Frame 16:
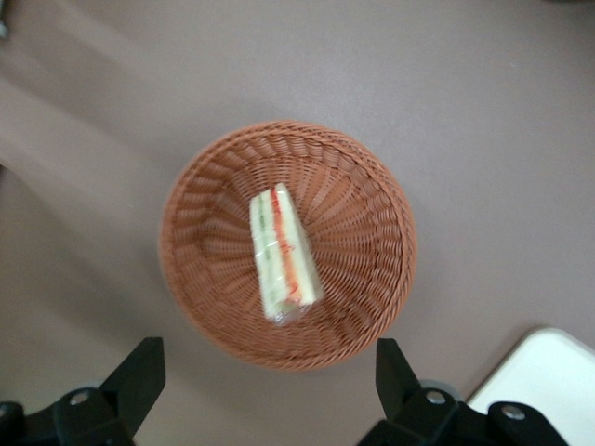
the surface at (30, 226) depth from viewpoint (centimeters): 48
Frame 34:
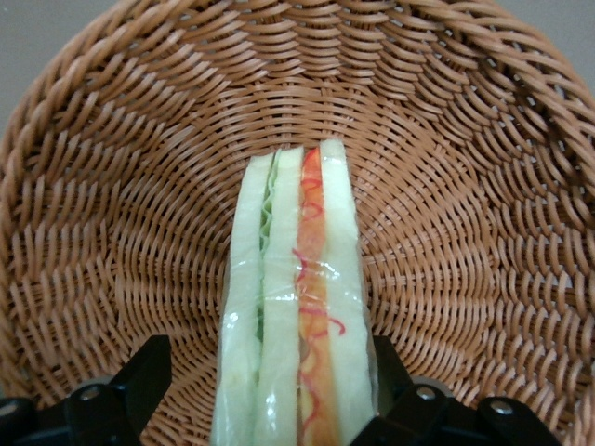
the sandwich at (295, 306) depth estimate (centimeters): 12
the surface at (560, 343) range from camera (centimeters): 17
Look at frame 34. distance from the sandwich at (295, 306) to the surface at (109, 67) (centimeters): 13
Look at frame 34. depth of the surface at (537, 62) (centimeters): 14
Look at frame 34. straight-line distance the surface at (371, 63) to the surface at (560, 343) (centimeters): 16
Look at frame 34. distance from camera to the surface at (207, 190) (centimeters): 19
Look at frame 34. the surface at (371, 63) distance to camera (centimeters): 17
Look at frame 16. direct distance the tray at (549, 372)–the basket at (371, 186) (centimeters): 35
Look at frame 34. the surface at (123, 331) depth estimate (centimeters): 20
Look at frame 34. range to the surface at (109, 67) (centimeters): 15
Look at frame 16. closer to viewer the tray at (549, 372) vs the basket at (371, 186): basket
